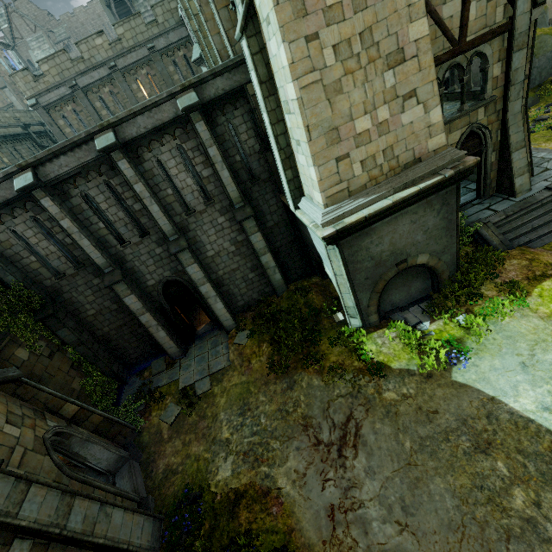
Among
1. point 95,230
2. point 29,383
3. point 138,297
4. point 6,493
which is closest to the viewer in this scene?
point 6,493

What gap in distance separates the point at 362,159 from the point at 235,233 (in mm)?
6861

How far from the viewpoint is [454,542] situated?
625 cm

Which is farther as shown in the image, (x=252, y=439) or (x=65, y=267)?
(x=65, y=267)

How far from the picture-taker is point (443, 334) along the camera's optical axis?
32.6 feet

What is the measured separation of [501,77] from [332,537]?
16.5m

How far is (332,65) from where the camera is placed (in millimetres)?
7023

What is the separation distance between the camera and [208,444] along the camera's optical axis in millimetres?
10461

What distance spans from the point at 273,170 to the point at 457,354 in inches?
393

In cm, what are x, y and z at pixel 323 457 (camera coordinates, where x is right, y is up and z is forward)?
(148, -561, 853)

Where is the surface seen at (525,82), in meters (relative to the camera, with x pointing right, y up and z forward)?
(9.82, 7.62, 10.86)

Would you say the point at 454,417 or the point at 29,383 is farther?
the point at 29,383

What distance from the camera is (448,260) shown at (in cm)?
1051

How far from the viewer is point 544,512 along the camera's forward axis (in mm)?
6090

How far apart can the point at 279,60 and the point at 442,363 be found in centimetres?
1019

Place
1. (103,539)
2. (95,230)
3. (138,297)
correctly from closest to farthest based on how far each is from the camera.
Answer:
(103,539), (95,230), (138,297)

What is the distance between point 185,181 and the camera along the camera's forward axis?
11617mm

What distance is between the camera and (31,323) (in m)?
11.9

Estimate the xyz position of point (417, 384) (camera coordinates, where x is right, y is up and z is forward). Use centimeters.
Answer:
(455, -349, 890)

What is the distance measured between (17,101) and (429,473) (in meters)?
55.0

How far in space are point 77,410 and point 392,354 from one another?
38.2ft

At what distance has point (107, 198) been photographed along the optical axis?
11227 millimetres

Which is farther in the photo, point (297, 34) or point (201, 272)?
point (201, 272)
